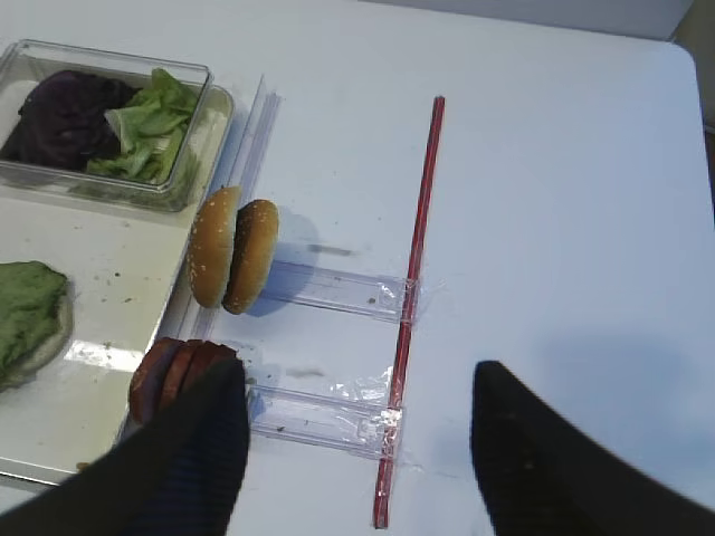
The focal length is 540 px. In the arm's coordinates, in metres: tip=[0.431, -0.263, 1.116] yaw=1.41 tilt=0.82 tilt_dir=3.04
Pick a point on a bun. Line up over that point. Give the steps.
Bun: at (257, 220)
Where the gripper would land: (384, 478)
Gap right in the picture ≈ -0.090 m
Gap up in the picture ≈ 0.174 m
Picture right, in the arm's axes = (cos(yaw), sin(yaw)) = (cos(1.41), sin(1.41)) = (0.160, 0.987)
Picture up, in the arm's axes = (-sin(yaw), cos(yaw)) = (-0.987, 0.160)
Move = gap right * picture right + gap up * picture up = -0.090 * (0.160, 0.987) + 0.174 * (-0.987, 0.160) = (-0.186, -0.061) m
Goal = tip + move = (0.431, -0.263) + (-0.186, -0.061) = (0.245, -0.324) m
Distance to move = sqrt((-0.186)^2 + (-0.061)^2) = 0.196 m
Lined up already (within 0.02 m)? 0.196 >= 0.02, so no
